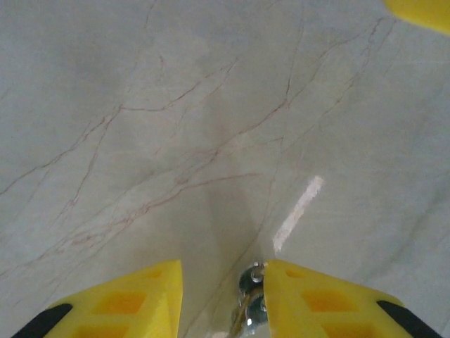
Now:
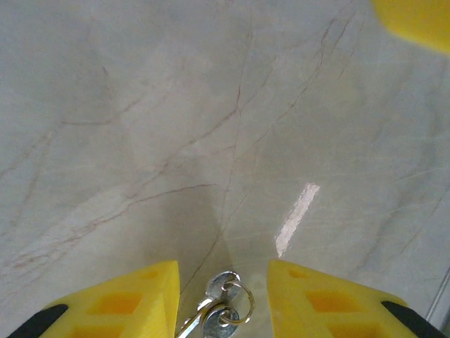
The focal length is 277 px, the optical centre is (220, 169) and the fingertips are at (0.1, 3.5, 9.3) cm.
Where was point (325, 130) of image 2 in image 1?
[368, 126]
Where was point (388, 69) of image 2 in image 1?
[431, 68]
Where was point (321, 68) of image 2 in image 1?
[367, 65]
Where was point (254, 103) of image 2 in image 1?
[302, 97]
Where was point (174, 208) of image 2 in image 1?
[222, 195]
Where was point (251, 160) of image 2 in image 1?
[297, 152]
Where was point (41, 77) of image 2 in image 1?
[102, 62]
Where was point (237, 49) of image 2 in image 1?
[288, 43]
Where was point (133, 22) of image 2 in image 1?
[189, 12]
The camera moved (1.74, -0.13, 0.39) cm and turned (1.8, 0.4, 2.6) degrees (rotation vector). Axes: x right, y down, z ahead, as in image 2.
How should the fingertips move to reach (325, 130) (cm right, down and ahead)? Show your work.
Same point in image 1: (368, 126)
Lens distortion: small
Corrected for the turn = (368, 126) rotated by (-1.8, -0.4, -2.6) degrees = (363, 128)
Parallax in x = 363 - 325 = 38 px
Pixels from centre = 363 - 220 = 143 px
Depth = (focal length · move right - pixels from centre · move ahead) / parallax = (277 · 1.74 - 143 · 0.39) / 38 = (481.98 - 55.77) / 38 = 426.21 / 38 = 11.2 cm
Right of the camera = (x - centre x) · depth / focal length = (325 - 220) · 11.2 / 277 = 4.2 cm
Down from the camera = (y - centre y) · depth / focal length = (130 - 169) · 11.2 / 277 = -1.6 cm
From the fingertips = (right, down, depth) - fingertips = (4.2, -1.6, 11.2) - (0.1, 3.5, 9.3) = (4.1, -5.1, 1.9) cm
Would closing now pinch that exact spot? no
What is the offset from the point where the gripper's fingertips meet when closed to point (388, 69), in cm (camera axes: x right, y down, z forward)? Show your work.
Same point in image 1: (431, 68)
Lens distortion: small
Corrected for the turn = (431, 68) rotated by (-1.8, -0.4, -2.6) degrees = (421, 69)
Parallax in x = 421 - 388 = 33 px
Pixels from centre = 421 - 220 = 201 px
Depth = (focal length · move right - pixels from centre · move ahead) / parallax = (277 · 1.74 - 201 · 0.39) / 33 = (481.98 - 78.39) / 33 = 403.59 / 33 = 12.2 cm
Right of the camera = (x - centre x) · depth / focal length = (388 - 220) · 12.2 / 277 = 7.4 cm
Down from the camera = (y - centre y) · depth / focal length = (69 - 169) · 12.2 / 277 = -4.4 cm
From the fingertips = (right, down, depth) - fingertips = (7.4, -4.4, 12.2) - (0.1, 3.5, 9.3) = (7.3, -7.9, 2.9) cm
Would closing now pinch that exact spot? no
